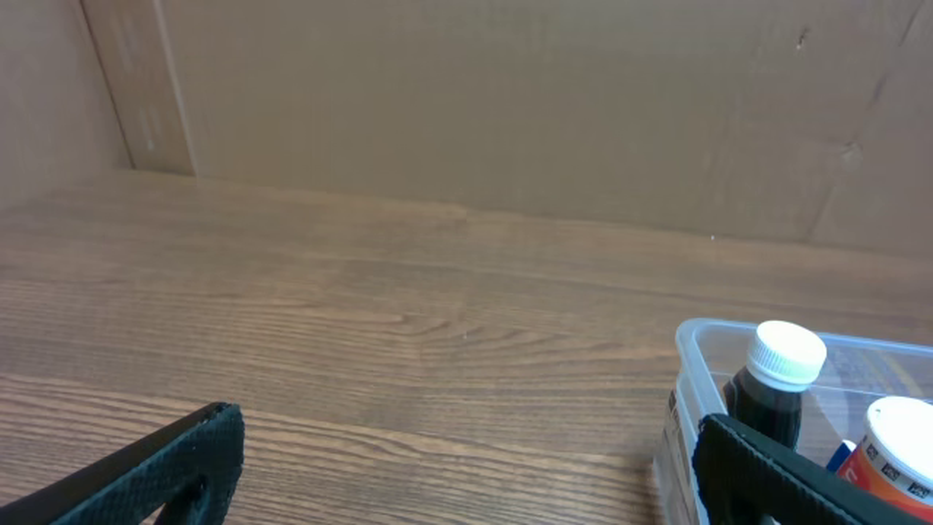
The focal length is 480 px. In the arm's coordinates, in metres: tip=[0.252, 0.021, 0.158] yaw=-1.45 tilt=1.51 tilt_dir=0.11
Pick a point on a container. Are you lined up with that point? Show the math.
Container: pixel (872, 369)
Where the gripper would land, going straight down: below the picture
Error right in the picture ≈ 0.232 m
Error up in the picture ≈ 0.130 m
Picture right, in the arm's axes = (cos(yaw), sin(yaw)) = (cos(-1.45), sin(-1.45)) = (0.121, -0.993)
Picture up, in the arm's axes = (-sin(yaw), cos(yaw)) = (0.993, 0.121)
Move = error right × picture right + error up × picture up = 0.232 × (0.121, -0.993) + 0.130 × (0.993, 0.121) = (0.157, -0.215) m
Target = tip + move = (0.252, 0.021) + (0.157, -0.215) = (0.409, -0.194) m
Distance to move = √(0.157² + (-0.215)²) = 0.266 m
Lined up (within 0.02 m)? 0.266 ≥ 0.02, so no
